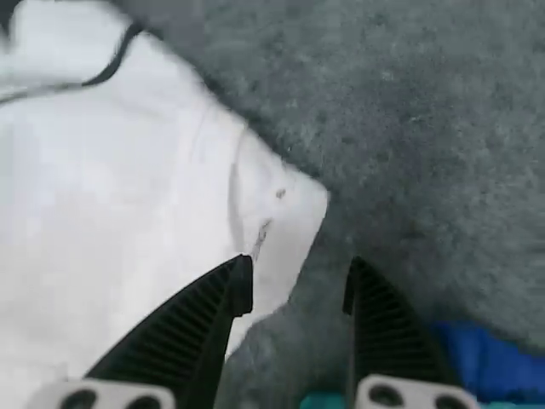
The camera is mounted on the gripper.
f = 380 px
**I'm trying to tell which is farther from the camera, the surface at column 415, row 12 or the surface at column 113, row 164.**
Comparing the surface at column 415, row 12 with the surface at column 113, row 164, the object at greater depth is the surface at column 415, row 12.

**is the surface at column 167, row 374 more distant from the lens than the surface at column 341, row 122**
No.

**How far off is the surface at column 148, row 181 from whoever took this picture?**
The depth of the surface at column 148, row 181 is 16.7 cm.

